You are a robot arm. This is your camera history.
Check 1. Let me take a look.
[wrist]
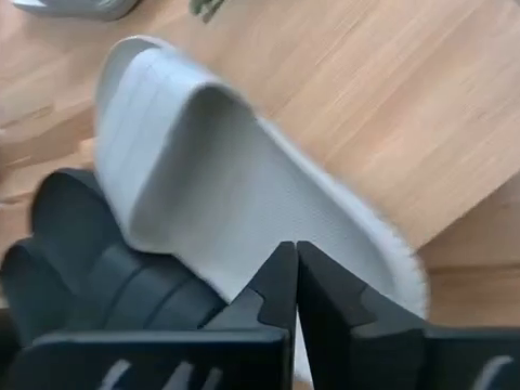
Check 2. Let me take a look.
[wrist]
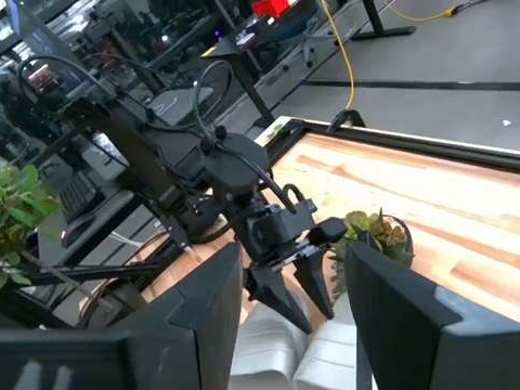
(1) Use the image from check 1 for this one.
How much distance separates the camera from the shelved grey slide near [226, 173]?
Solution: 7.8 inches
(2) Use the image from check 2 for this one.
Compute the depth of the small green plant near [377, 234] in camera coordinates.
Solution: 17.3 inches
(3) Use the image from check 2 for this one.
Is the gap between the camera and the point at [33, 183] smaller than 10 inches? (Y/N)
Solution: N
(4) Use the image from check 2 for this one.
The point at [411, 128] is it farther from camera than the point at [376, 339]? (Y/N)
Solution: Y
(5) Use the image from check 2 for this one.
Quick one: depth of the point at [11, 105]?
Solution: 132.4 inches
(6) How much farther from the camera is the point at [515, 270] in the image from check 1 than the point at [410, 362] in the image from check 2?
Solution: 4.6 inches
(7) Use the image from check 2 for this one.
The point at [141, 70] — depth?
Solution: 61.9 inches
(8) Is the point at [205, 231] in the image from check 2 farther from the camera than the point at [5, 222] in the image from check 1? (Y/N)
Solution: Y
